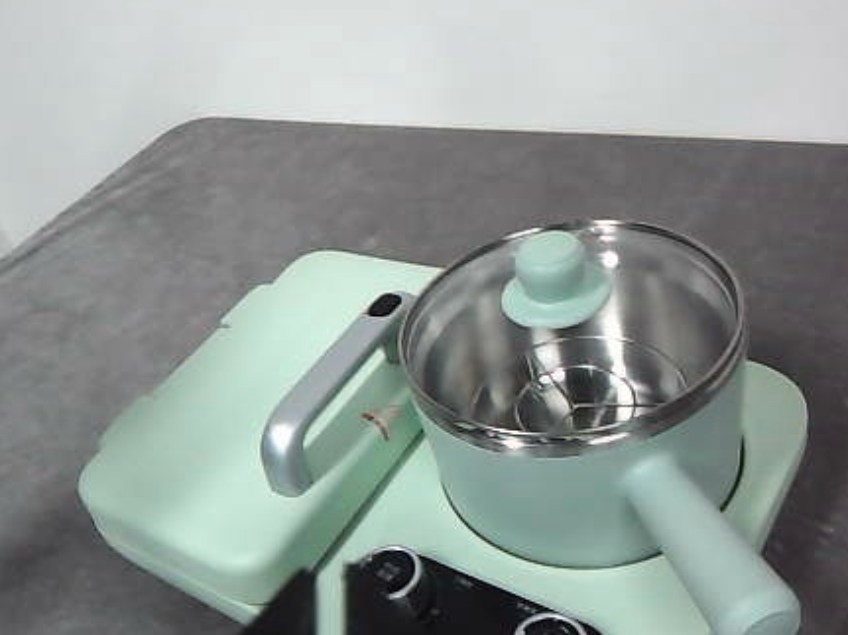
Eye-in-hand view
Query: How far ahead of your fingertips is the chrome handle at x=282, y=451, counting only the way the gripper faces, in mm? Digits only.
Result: 309
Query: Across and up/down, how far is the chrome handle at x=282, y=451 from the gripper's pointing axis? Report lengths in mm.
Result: 23 to the left / 125 down
